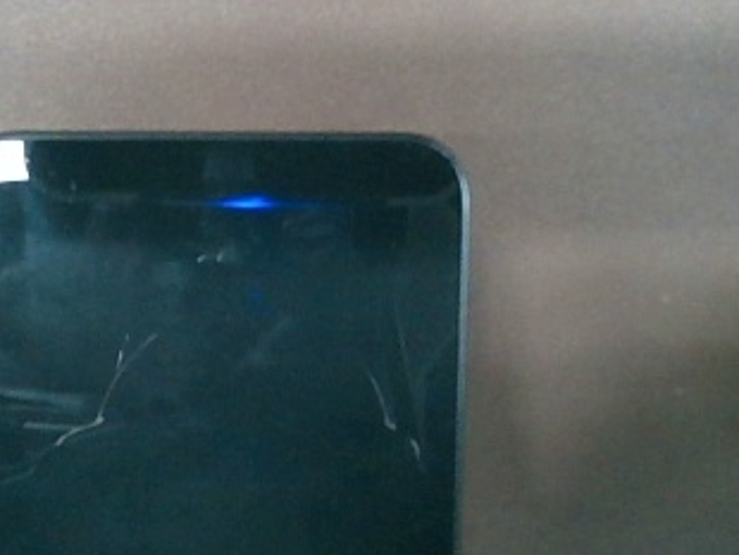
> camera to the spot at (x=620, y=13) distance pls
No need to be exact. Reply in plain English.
From the viewpoint of this photo, the spot at (x=620, y=13) is 0.15 m away.
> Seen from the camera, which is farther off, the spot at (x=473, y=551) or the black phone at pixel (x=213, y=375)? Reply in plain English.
Measured from the camera, the farther of the spot at (x=473, y=551) and the black phone at pixel (x=213, y=375) is the spot at (x=473, y=551).
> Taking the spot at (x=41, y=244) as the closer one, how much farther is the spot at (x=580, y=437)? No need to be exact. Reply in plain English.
Measured from the camera, the spot at (x=580, y=437) sits behind the spot at (x=41, y=244) by 0.03 m.
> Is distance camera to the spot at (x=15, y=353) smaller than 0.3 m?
yes
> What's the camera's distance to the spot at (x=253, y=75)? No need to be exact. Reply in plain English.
Relative to the camera, the spot at (x=253, y=75) sits at a depth of 0.14 m.
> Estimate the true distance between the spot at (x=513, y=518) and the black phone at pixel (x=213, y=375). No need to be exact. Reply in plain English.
As the crow flies, the spot at (x=513, y=518) to the black phone at pixel (x=213, y=375) is 0.06 m.
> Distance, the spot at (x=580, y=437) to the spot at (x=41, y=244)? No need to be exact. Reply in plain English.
The actual distance between the spot at (x=580, y=437) and the spot at (x=41, y=244) is close to 0.10 m.
